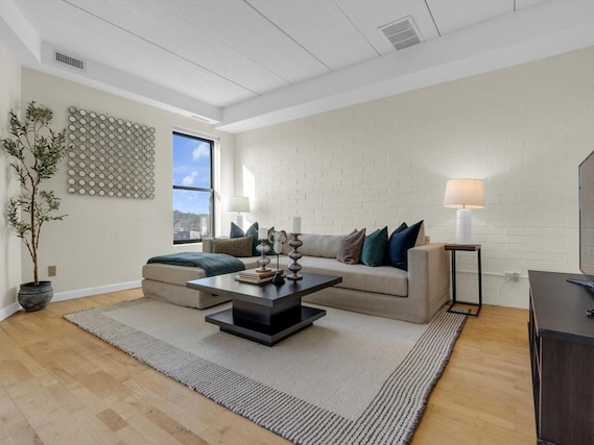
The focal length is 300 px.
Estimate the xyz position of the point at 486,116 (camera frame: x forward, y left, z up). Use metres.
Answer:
(3.11, -1.99, 1.11)

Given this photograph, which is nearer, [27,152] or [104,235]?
[27,152]

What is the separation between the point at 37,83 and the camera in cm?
327

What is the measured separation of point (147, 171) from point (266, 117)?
72.9 inches

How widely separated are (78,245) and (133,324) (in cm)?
164

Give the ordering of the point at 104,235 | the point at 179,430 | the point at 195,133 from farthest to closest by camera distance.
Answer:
the point at 195,133
the point at 104,235
the point at 179,430

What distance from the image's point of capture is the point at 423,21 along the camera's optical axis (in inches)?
107

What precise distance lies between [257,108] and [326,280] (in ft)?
9.92

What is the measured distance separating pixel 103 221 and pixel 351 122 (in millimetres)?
3411

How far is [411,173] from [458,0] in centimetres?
168

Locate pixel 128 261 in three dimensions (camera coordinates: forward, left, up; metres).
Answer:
(4.01, 2.20, -0.51)

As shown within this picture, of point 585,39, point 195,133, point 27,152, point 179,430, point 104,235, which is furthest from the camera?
point 195,133

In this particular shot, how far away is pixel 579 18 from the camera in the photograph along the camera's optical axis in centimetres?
234

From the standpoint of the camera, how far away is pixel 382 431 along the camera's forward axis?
4.15 ft

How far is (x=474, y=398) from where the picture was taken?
4.93ft

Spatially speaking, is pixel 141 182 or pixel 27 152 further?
pixel 141 182

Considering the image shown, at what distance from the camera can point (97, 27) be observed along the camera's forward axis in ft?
9.30

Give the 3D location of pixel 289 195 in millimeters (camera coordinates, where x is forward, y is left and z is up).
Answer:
(4698, 108, 422)

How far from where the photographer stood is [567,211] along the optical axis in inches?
108

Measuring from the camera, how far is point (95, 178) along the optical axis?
3678 millimetres

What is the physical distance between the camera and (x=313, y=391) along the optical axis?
1.57m

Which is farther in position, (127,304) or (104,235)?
(104,235)

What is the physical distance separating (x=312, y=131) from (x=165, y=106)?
2.09 meters
